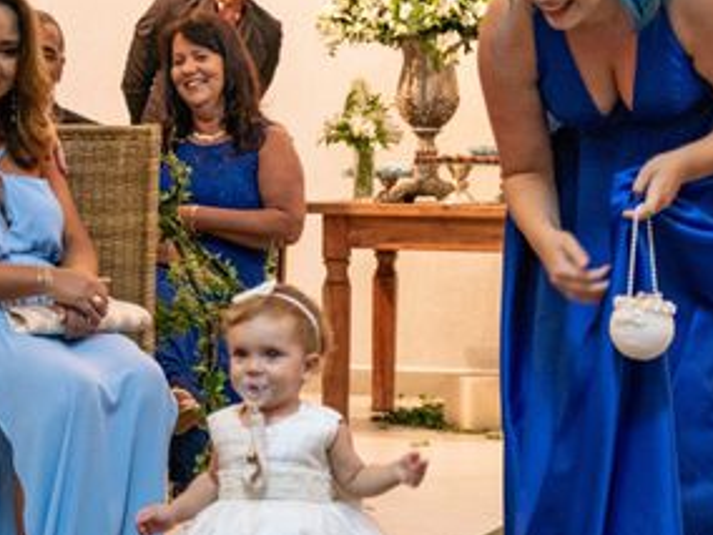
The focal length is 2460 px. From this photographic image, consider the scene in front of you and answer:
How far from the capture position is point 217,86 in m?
6.39

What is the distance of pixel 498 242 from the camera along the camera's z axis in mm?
8715

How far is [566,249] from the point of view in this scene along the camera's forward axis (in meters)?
4.18

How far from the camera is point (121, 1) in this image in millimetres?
10908

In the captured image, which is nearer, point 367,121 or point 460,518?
point 460,518

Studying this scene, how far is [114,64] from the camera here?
1091cm

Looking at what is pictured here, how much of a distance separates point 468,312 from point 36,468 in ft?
19.3

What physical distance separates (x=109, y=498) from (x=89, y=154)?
1.07 meters

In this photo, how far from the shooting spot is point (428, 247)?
345 inches

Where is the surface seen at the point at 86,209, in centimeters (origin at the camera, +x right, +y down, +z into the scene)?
(-60, -13, 552)

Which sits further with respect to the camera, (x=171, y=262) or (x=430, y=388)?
(x=430, y=388)

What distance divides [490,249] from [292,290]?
4.81 meters

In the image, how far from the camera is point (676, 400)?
13.9 ft

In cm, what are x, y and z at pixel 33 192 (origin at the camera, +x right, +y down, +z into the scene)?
(-65, -15, 496)

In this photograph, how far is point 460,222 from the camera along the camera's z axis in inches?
343

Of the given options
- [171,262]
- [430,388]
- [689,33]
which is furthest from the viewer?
[430,388]

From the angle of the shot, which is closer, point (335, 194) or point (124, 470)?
point (124, 470)

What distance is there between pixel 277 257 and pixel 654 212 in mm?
2807

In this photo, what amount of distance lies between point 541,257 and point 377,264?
5616mm

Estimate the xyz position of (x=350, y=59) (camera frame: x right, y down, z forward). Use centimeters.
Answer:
(-3, -89, 1057)

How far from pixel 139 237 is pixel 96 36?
18.3 ft

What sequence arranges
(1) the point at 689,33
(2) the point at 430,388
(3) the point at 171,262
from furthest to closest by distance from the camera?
(2) the point at 430,388
(3) the point at 171,262
(1) the point at 689,33

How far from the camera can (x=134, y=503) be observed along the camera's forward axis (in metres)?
4.81
